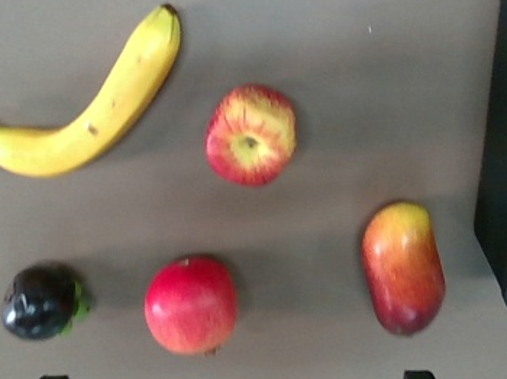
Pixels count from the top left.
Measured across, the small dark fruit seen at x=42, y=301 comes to 7.6 centimeters.
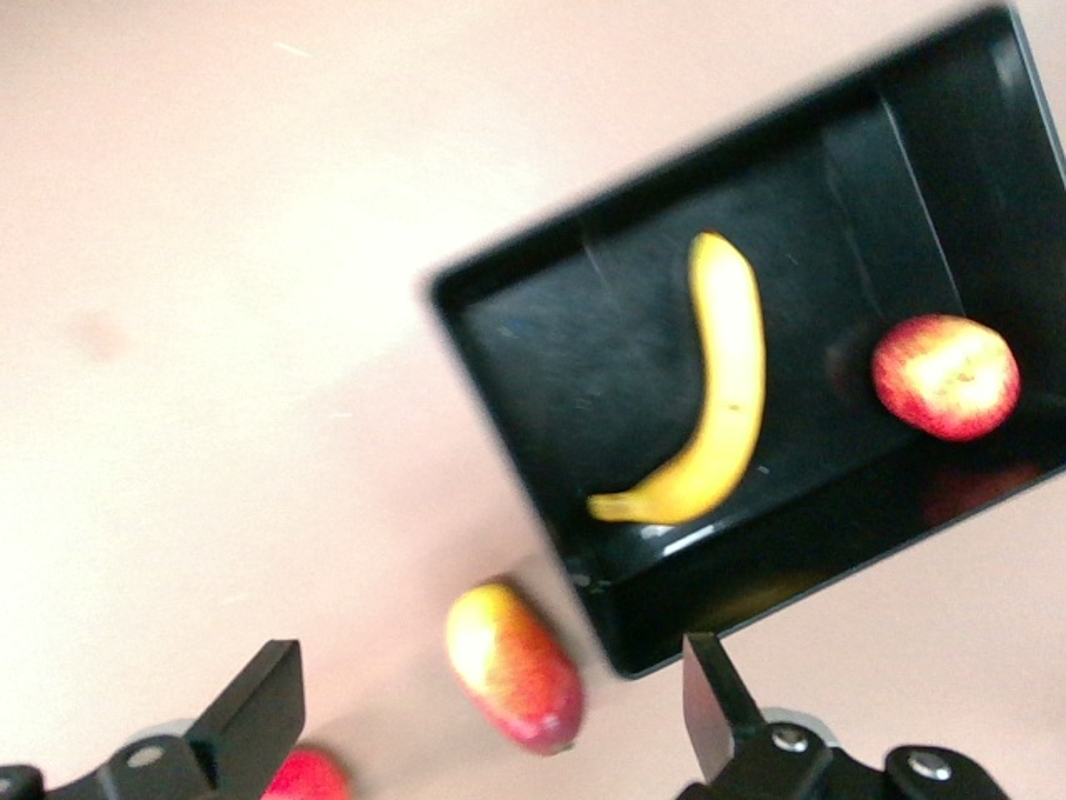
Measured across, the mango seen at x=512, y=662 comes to 6.5 centimeters.
